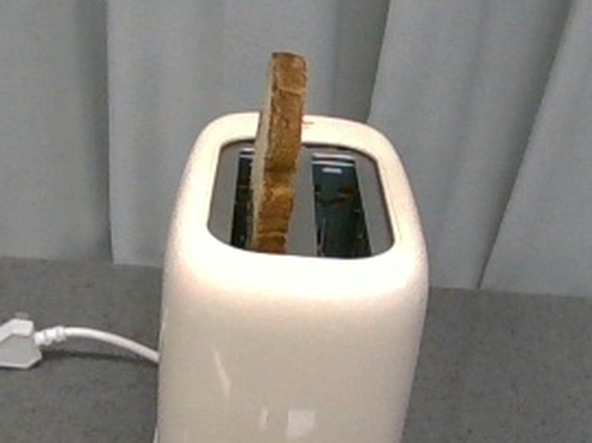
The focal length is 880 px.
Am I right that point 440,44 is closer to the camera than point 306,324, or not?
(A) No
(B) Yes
A
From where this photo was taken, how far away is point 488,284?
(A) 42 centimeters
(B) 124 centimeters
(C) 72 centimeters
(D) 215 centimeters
C
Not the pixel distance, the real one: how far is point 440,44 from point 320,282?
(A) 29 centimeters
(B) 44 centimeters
A
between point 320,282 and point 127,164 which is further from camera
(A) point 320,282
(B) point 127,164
B
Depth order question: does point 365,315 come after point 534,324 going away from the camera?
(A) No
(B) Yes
A
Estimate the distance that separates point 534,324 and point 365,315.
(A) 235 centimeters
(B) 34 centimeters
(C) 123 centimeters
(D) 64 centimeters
B
